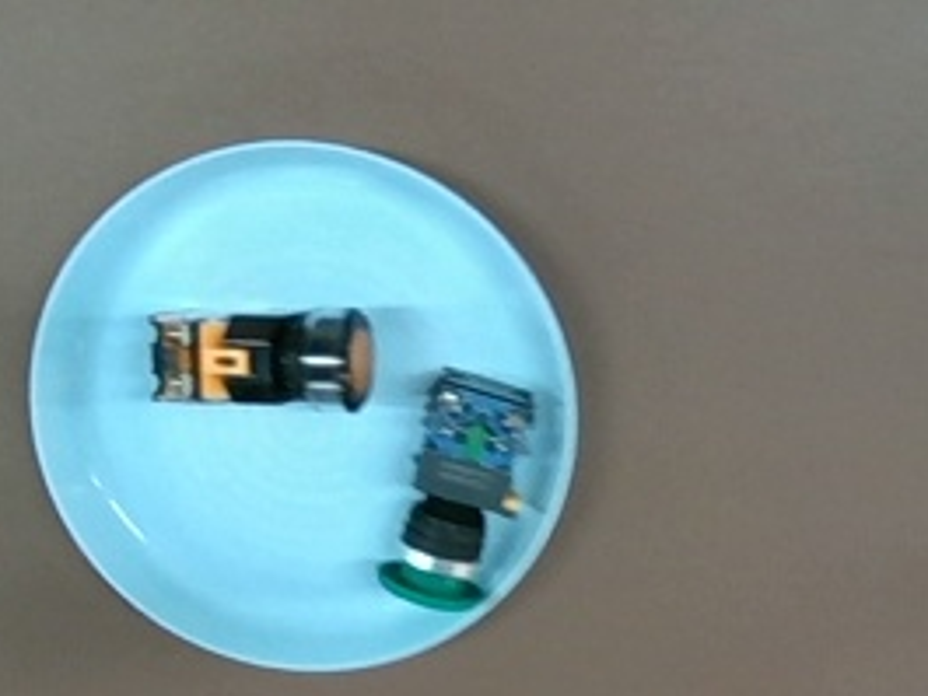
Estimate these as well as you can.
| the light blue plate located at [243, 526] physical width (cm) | 19 |
